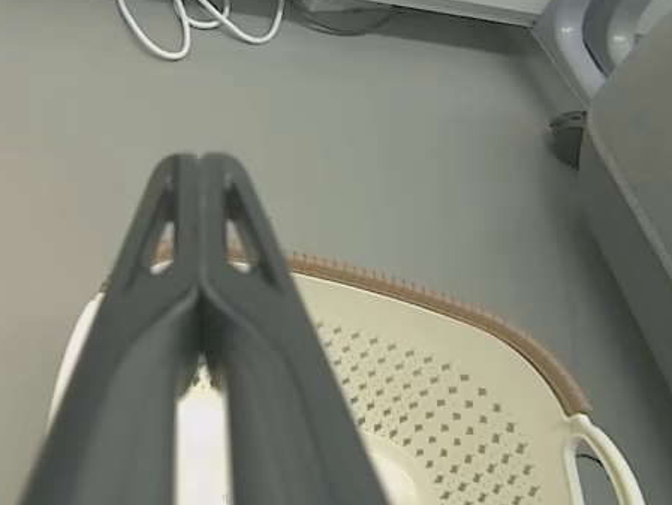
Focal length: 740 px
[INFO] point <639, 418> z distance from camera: 69 cm.
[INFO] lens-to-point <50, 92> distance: 67 cm.
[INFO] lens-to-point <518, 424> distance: 49 cm.
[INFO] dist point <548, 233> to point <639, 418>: 20 cm.
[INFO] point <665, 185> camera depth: 63 cm.
